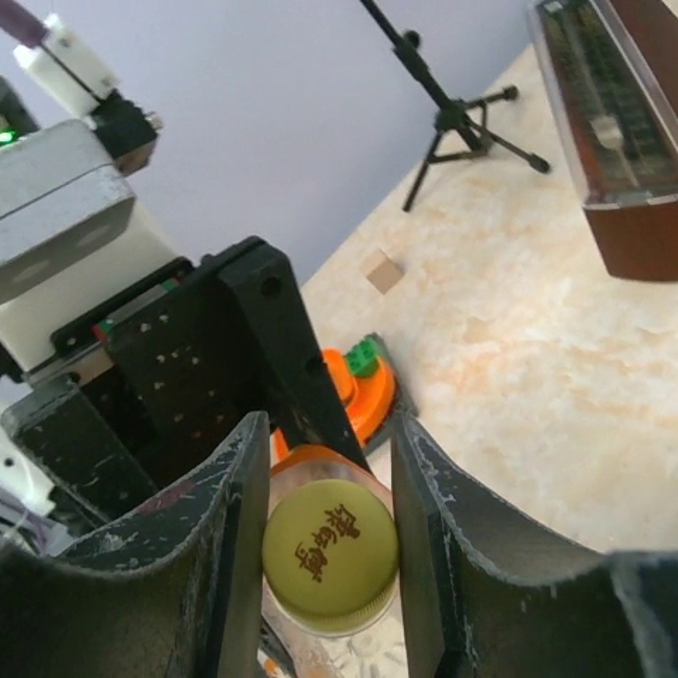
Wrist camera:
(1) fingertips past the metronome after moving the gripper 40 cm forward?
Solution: Yes.
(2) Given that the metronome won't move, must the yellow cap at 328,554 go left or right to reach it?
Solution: Right.
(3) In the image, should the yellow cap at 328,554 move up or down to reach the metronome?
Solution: Up.
